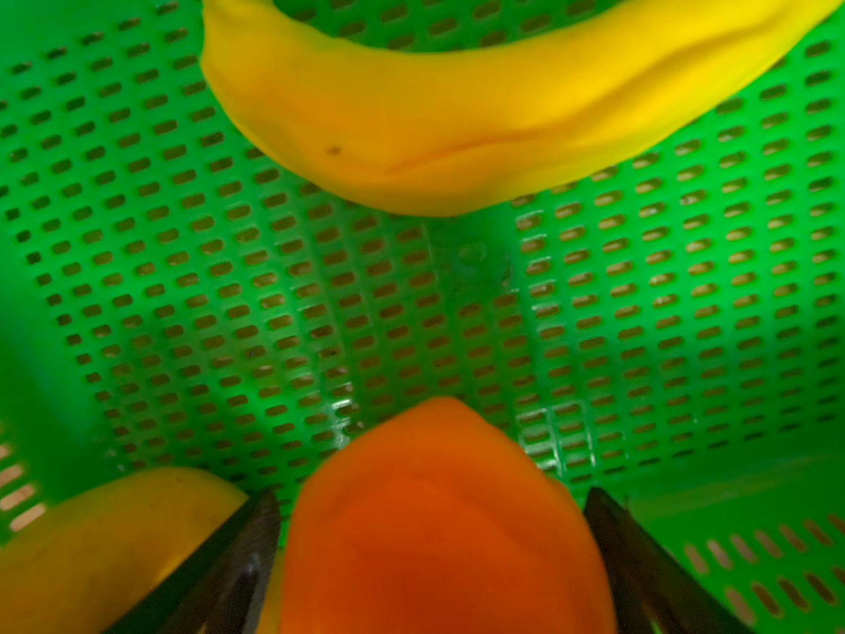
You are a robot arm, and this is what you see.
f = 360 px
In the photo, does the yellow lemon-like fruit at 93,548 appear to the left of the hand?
yes

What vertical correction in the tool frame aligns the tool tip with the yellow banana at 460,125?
8.6 cm up

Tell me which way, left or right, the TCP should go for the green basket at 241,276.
left

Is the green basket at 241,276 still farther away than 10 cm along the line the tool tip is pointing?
no

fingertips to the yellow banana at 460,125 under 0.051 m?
no

